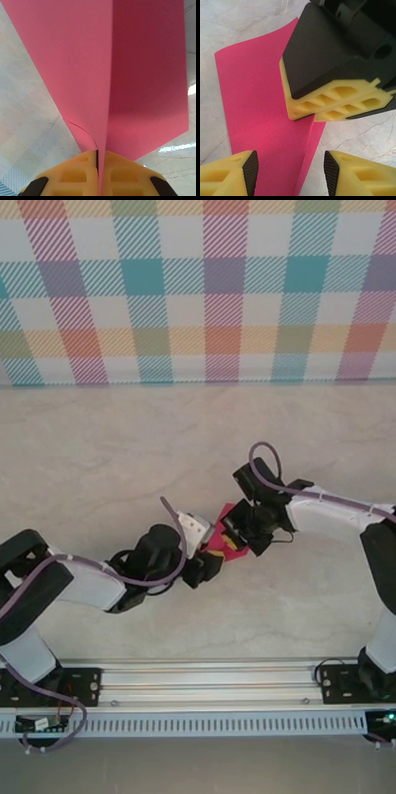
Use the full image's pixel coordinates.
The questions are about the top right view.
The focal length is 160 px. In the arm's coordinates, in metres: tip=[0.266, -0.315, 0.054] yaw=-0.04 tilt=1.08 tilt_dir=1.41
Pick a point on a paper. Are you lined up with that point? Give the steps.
Paper: at (259, 102)
Spot straight below the gripper: (281, 170)
Gap right in the image ~ -0.022 m
Gap up in the image ~ 0.057 m
Image right, in the arm's axes = (cos(yaw), sin(yaw)) = (cos(-0.04), sin(-0.04)) = (0.999, -0.040)
Image up, in the arm's axes = (-sin(yaw), cos(yaw)) = (0.040, 0.999)
Move = gap right * image right + gap up * image up = -0.022 * (0.999, -0.040) + 0.057 * (0.040, 0.999) = (-0.020, 0.058) m
New position = tip + move = (0.266, -0.315) + (-0.020, 0.058) = (0.246, -0.257) m
Length of the move = sqrt((-0.020)**2 + 0.058**2) = 0.061 m
Lined up (within 0.02 m)? 0.061 >= 0.02, so no
